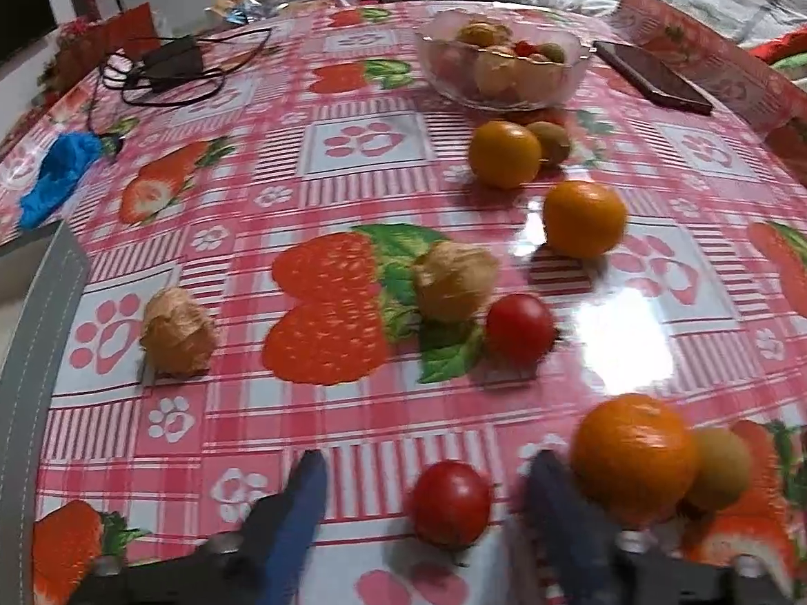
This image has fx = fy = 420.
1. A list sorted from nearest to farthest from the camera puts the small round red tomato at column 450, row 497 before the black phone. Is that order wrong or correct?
Correct
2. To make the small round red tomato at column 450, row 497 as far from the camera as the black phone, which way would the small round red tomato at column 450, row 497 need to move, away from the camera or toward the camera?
Away from the camera
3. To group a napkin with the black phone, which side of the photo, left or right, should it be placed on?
Right
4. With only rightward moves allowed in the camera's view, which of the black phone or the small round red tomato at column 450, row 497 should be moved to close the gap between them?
The small round red tomato
